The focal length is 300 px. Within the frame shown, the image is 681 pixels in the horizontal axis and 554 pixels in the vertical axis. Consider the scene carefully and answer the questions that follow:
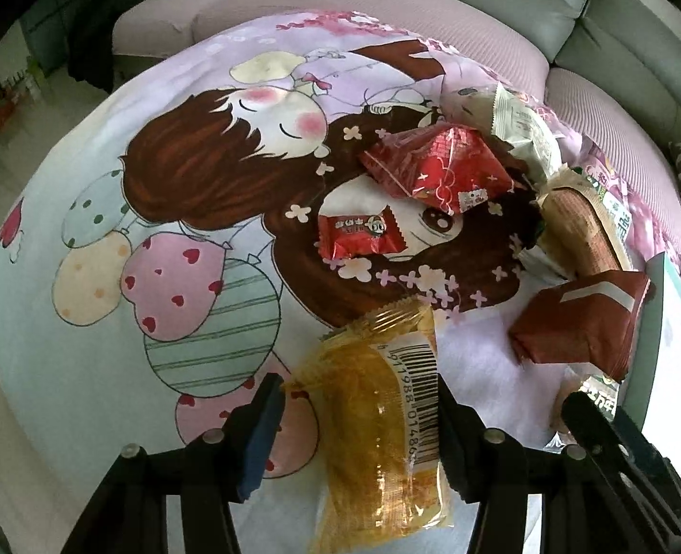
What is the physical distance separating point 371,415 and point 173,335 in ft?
0.338

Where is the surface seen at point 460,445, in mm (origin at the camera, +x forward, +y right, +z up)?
(66, 33, -45)

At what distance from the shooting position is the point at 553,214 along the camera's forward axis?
126mm

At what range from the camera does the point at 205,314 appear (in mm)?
133

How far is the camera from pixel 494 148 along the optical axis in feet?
0.530

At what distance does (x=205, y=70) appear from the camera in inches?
8.08

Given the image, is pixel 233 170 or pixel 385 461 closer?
pixel 385 461

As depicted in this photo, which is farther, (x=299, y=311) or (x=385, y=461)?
(x=299, y=311)

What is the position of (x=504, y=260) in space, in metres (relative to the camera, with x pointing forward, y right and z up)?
(0.164, 0.102, 0.012)

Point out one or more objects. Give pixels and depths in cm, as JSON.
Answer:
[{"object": "yellow snack bag", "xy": [381, 430], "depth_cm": 8.4}, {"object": "shiny red pouch", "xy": [441, 166], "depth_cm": 14.0}, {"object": "small red sachet", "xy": [359, 236], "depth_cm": 14.4}, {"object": "cartoon-print cloth", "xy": [112, 243], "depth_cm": 13.7}]

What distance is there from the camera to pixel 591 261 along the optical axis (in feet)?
0.379

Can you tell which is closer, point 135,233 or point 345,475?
point 345,475

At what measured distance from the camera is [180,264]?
140mm

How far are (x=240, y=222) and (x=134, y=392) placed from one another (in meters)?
0.107

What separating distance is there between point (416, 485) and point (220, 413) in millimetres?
90

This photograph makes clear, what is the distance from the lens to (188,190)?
156 millimetres

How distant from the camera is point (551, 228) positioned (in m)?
0.143

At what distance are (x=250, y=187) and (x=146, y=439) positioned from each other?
0.486ft
